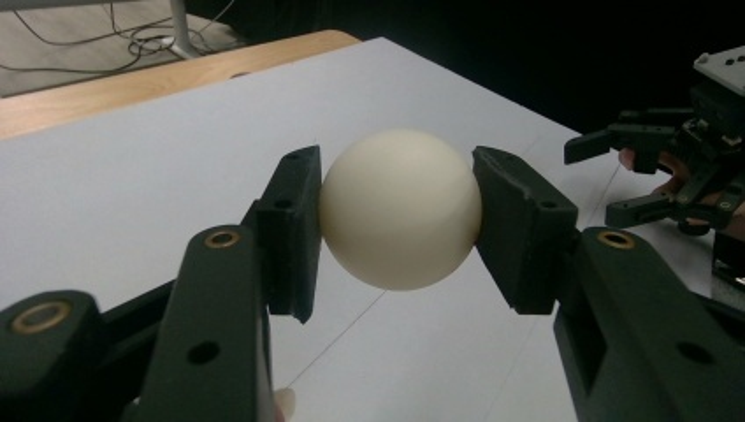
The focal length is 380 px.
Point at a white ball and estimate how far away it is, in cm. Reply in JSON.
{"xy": [399, 211], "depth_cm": 9.4}
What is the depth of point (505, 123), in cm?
48.3
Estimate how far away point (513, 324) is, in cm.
26.4
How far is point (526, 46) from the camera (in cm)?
106.6
